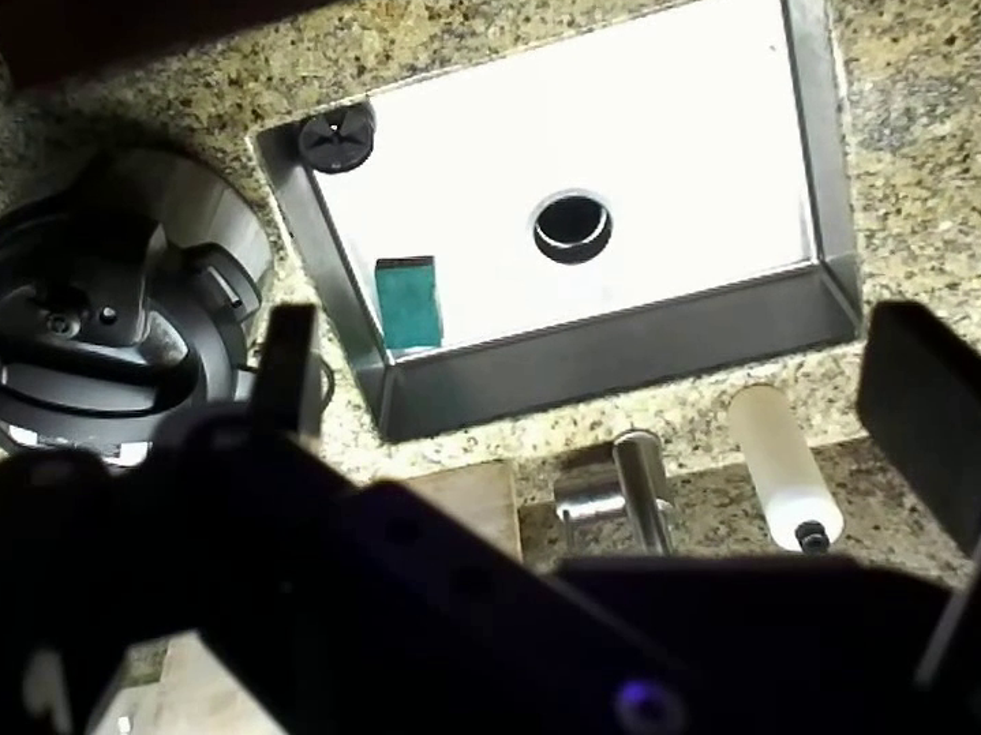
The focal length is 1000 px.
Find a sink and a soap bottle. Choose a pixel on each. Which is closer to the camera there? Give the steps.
Sink: at (622, 355), depth ~ 110.7 cm
Soap bottle: at (782, 462), depth ~ 94.1 cm
Compare the depths: 94.1 < 110.7
Answer: soap bottle
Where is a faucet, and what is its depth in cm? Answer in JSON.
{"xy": [640, 477], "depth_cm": 80.6}
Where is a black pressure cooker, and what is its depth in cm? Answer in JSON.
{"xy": [104, 326], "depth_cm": 72.8}
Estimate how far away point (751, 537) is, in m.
0.994
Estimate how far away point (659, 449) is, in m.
1.079
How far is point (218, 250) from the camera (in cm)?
78.2
